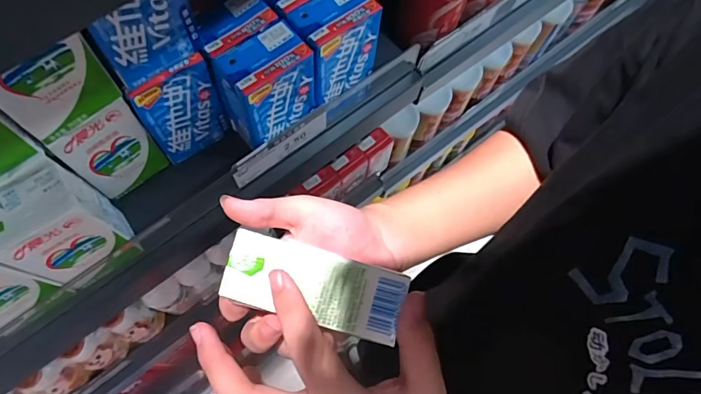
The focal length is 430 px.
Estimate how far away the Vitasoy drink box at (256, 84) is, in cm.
36.1
